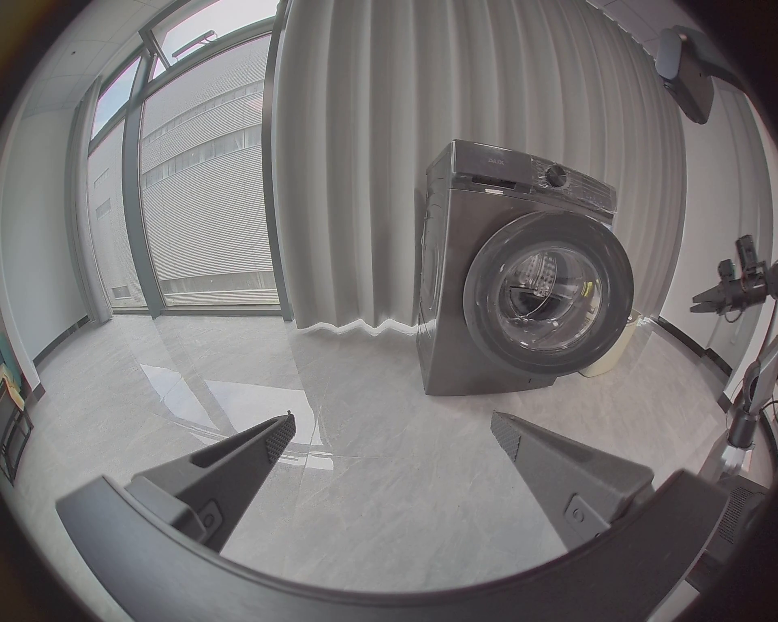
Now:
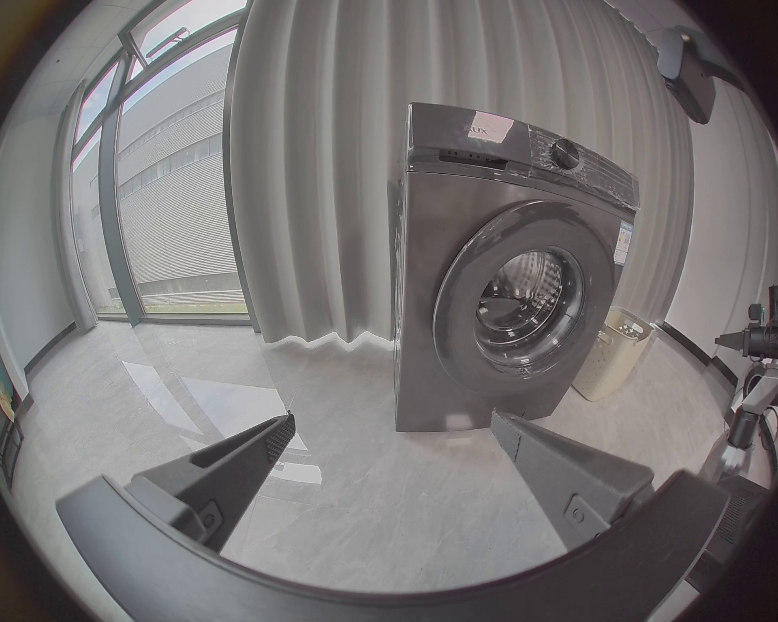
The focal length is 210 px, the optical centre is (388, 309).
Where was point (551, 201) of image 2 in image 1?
[546, 210]
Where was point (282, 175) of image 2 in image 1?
[323, 179]
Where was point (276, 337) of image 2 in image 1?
[308, 323]
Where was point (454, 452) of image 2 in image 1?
[474, 412]
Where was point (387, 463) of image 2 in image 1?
[421, 420]
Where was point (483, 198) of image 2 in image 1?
[499, 208]
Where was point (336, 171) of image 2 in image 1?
[372, 178]
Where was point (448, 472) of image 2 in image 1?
[472, 427]
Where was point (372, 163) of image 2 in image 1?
[401, 173]
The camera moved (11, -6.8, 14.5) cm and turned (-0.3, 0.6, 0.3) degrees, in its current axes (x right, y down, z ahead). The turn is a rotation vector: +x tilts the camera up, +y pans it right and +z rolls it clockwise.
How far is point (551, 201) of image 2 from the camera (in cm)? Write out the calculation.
Match in image 1: (546, 210)
Lens distortion: too large to triangulate
Estimated depth ≈ 30.0 cm
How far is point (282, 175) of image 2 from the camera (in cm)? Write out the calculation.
Match in image 1: (323, 179)
Lens distortion: too large to triangulate
Estimated depth ≈ 68.3 cm
